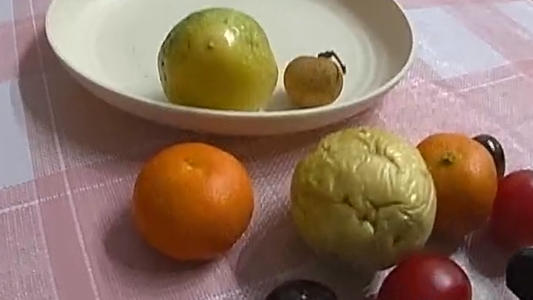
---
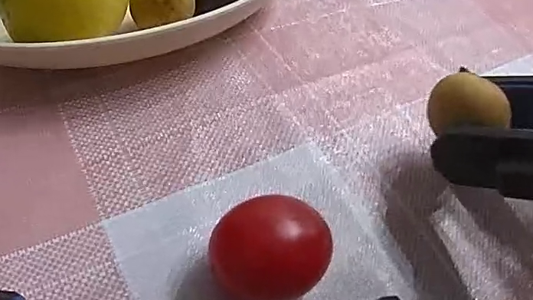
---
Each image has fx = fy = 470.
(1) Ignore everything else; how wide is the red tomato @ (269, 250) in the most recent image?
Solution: 1.4 inches, roughly.
